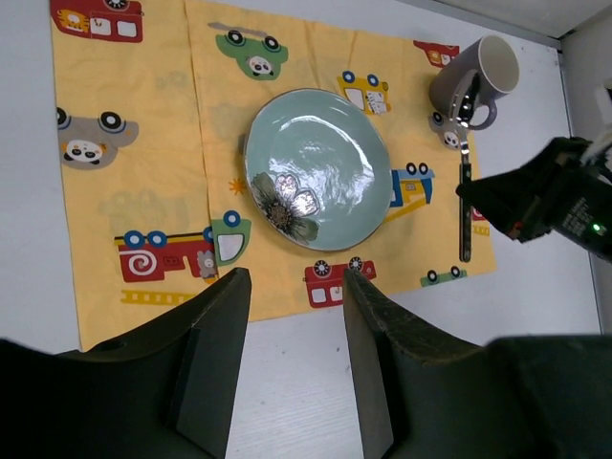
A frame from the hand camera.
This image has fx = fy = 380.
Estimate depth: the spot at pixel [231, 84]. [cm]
42.3 cm
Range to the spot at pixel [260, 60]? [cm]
44.3 cm
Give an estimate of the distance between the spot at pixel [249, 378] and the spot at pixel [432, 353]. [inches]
14.4 in
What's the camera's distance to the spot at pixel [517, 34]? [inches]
27.3 in
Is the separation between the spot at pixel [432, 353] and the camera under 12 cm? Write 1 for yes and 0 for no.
1
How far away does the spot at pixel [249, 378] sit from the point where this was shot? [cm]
39.6 cm
